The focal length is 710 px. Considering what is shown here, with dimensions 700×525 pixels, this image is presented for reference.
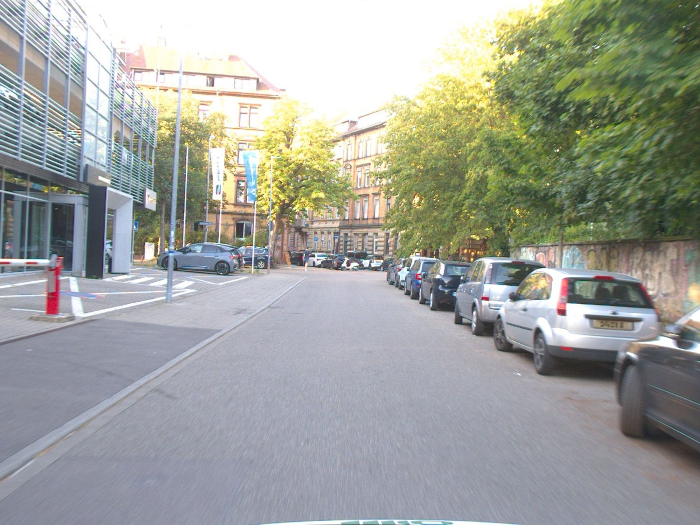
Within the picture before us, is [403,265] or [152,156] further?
[152,156]

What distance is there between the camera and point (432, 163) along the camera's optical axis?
31189 millimetres

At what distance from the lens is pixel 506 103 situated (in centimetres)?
1790

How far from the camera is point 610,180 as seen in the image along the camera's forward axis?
13992 mm

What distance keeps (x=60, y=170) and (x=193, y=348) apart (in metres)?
17.3

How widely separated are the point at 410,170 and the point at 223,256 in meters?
11.9

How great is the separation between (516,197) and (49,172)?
1577 centimetres

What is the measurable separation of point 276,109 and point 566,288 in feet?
172

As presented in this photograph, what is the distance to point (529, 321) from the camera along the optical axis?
1064 cm

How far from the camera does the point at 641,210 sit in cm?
1293

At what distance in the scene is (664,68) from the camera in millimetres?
8169

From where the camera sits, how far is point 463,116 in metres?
31.5

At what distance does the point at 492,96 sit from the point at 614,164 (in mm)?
8108

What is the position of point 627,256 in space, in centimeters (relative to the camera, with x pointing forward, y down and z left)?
(1905, -16, -752)

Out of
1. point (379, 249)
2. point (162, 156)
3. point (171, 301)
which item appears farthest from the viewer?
point (379, 249)

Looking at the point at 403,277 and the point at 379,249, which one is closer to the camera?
the point at 403,277

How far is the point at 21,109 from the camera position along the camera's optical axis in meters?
19.4

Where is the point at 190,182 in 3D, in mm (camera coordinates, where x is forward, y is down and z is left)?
(45408, -4887, 10239)

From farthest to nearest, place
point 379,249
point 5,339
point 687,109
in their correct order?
point 379,249
point 5,339
point 687,109

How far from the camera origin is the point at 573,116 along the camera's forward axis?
1484cm

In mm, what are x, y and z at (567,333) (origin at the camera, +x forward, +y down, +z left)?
(9328, 895, -2885)

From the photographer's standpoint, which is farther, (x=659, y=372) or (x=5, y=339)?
(x=5, y=339)

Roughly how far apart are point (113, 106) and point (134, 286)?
10076 millimetres
